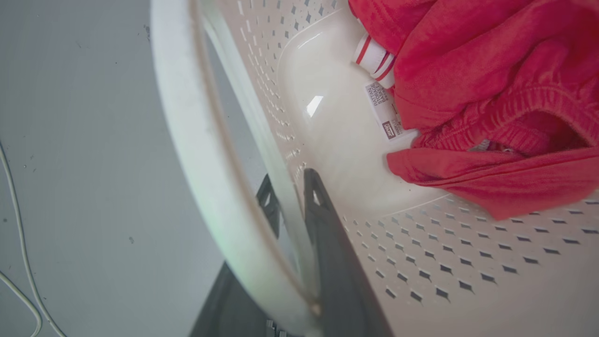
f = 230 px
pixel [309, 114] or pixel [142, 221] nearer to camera Pixel [309, 114]
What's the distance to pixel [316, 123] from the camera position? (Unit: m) 0.258 m
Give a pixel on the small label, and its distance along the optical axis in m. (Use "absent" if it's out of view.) [383, 112], 0.243 m
